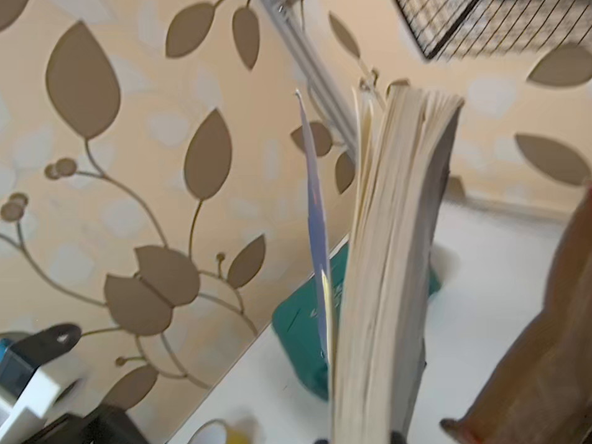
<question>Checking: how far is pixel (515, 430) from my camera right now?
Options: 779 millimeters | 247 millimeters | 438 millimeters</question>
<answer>247 millimeters</answer>
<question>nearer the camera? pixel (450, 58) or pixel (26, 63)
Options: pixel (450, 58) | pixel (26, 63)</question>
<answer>pixel (450, 58)</answer>
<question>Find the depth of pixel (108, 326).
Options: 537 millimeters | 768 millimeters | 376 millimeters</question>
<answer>768 millimeters</answer>
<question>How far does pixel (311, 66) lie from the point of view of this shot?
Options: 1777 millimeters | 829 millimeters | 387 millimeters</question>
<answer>829 millimeters</answer>
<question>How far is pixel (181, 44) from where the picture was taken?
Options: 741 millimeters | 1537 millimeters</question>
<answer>741 millimeters</answer>
